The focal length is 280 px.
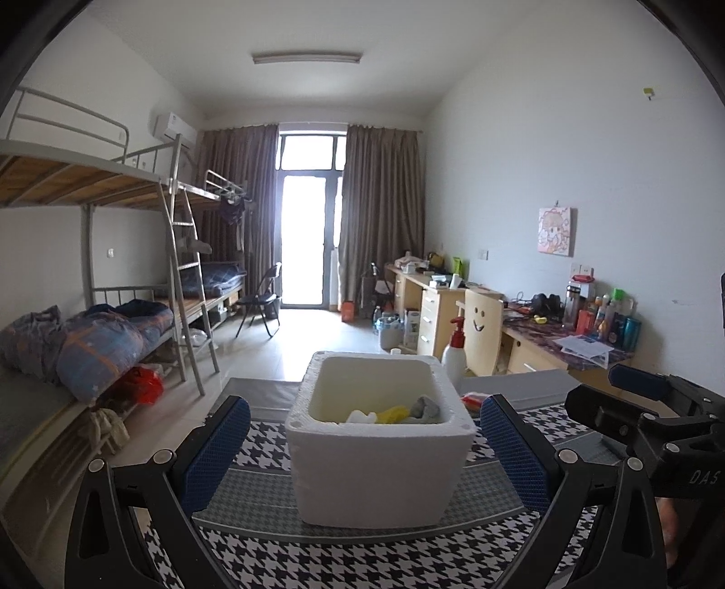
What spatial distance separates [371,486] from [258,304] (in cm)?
296.4

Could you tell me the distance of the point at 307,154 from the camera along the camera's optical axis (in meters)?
3.501

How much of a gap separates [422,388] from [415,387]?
0.012 meters

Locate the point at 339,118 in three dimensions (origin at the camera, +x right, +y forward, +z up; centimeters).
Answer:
(-36.1, 324.5, 281.9)

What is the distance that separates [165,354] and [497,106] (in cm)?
356.9

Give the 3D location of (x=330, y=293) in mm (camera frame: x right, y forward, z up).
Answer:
(-496, 4015, 325)

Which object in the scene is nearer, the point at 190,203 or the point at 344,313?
the point at 190,203

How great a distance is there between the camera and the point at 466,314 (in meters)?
1.464

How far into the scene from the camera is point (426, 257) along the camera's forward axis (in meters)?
3.770

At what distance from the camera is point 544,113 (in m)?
1.210

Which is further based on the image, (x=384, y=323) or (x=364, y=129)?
(x=364, y=129)

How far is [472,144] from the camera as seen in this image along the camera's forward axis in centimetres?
225.3

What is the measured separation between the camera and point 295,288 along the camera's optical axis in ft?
12.948

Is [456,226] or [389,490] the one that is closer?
[389,490]

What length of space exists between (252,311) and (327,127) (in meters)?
2.783

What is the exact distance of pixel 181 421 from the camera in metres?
1.337

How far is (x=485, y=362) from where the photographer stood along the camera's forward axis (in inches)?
50.42
